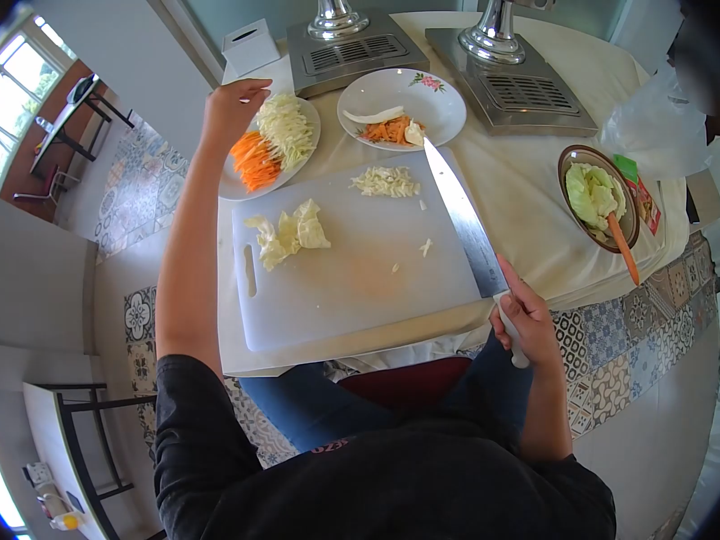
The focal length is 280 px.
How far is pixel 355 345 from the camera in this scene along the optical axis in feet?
1.110

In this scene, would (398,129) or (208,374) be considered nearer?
(208,374)

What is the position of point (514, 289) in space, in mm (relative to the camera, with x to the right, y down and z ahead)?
(179, 21, 284)

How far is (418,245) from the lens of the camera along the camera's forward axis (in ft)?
1.135

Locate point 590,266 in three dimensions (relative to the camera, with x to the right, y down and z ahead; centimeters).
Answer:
(35.8, -0.8, 31.8)

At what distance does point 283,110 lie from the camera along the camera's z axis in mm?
370

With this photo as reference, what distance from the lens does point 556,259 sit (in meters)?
0.326

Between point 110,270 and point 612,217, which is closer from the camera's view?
point 612,217

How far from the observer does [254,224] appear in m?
0.361

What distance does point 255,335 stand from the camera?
352mm

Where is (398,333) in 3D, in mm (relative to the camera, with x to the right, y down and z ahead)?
(48, 78, 334)

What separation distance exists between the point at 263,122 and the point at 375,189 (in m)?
0.213

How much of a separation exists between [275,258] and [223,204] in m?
0.151

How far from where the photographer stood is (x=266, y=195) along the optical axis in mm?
396

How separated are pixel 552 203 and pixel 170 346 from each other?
21.24 inches

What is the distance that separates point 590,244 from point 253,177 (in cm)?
54.5

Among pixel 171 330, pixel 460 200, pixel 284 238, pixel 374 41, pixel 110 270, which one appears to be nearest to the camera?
pixel 171 330

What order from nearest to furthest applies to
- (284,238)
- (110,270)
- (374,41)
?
(284,238)
(374,41)
(110,270)

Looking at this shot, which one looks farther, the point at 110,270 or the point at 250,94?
the point at 110,270

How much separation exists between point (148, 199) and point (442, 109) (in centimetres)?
194.5

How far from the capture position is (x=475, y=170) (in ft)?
1.211

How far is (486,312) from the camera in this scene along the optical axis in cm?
32.2

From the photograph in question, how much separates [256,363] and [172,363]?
14.3cm
